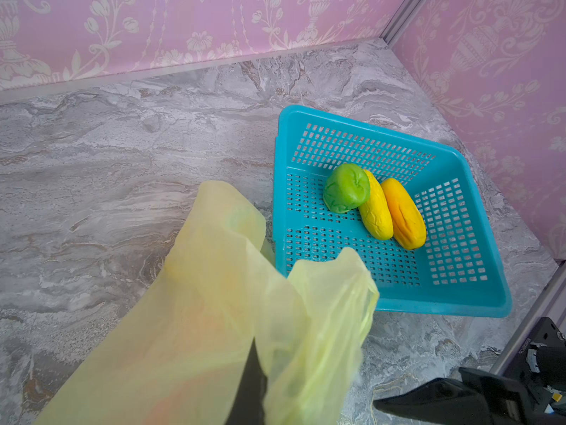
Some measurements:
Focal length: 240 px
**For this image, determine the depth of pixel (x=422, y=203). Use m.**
0.486 m or so.

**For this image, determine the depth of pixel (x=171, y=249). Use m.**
0.302 m or so.

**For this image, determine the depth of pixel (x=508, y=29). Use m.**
0.565 m or so.

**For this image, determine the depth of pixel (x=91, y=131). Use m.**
0.346 m or so.

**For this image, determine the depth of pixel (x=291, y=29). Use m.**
0.540 m or so.

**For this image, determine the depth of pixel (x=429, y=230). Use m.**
0.467 m or so.

